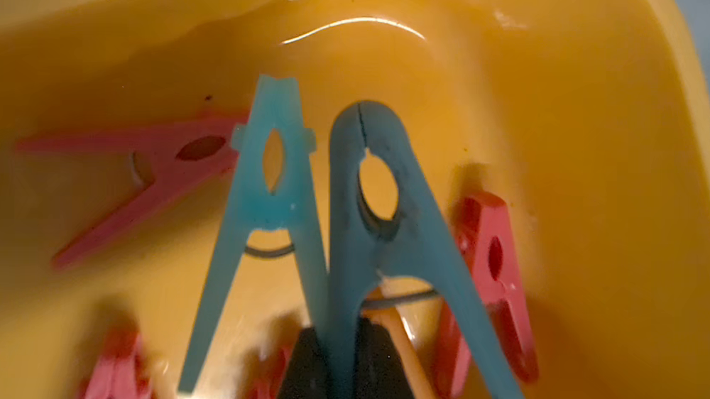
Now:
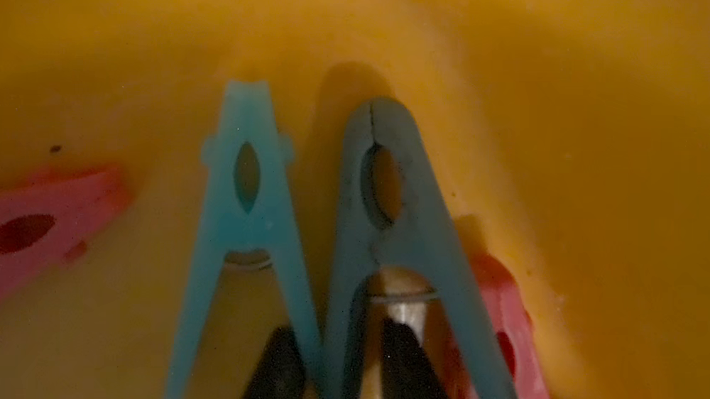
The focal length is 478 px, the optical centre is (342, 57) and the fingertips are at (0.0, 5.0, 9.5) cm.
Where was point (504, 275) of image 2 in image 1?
[499, 202]
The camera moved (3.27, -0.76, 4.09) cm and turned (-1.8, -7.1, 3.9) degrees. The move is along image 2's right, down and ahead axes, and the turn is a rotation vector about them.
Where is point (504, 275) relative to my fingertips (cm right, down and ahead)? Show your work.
In image 1: (499, 202)
Lens distortion: small
With the camera's turn undone = (499, 202) rotated by (1.8, 7.1, -3.9) degrees = (576, 179)
Parallax in y = 179 - 275 = -96 px
Pixels from centre = 179 - 57 = 122 px
Depth = (focal length · move down - pixels from centre · move ahead) / parallax = (478 · (-0.76) - 122 · 4.09) / (-96) = (-363.28 - 498.98) / (-96) = -862.26 / (-96) = 9.0 cm
Right of the camera ≈ 3.1 cm
Down from the camera ≈ 3.8 cm
From the fingertips = (right, down, depth) - fingertips = (3.1, 3.8, 9.0) - (0.0, 5.0, 9.5) = (3.1, -1.2, -0.5) cm
Between the fingers? maybe
